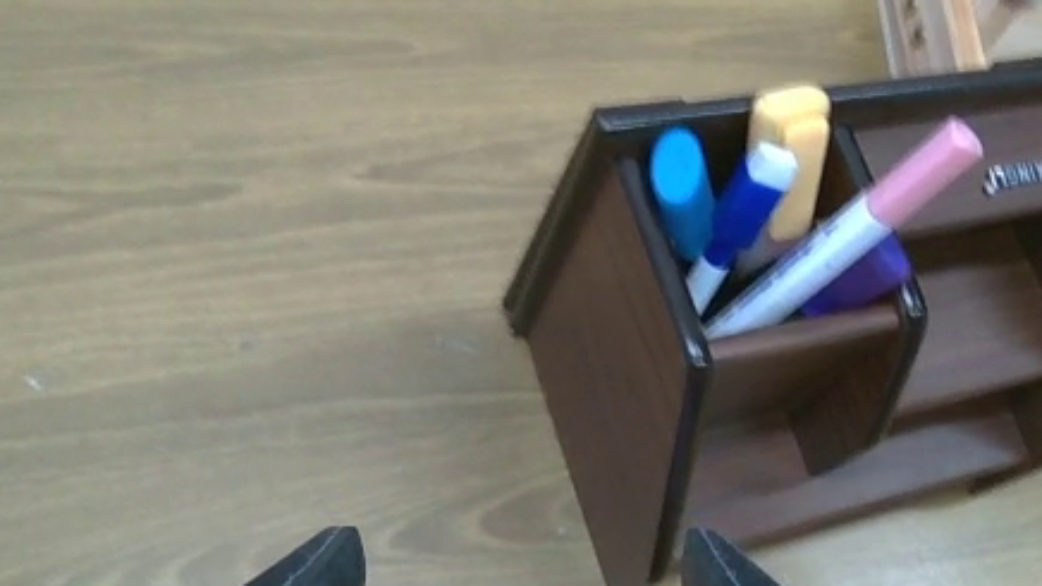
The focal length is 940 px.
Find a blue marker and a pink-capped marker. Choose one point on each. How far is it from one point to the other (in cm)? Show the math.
Blue marker: pixel (679, 171), depth: about 27.1 cm
Pink-capped marker: pixel (954, 147), depth: about 23.9 cm
Offset across the image: about 6.7 cm
Depth offset = 27.1 - 23.9 = 3.2 cm
Distance = sqrt(offset across the image^2 + depth offset^2) = sqrt(6.7^2 + 3.2^2) = 7.4 cm
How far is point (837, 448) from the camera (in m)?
0.339
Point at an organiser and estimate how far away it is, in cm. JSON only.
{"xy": [797, 426], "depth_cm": 35.9}
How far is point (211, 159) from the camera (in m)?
0.404
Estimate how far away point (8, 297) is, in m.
0.363
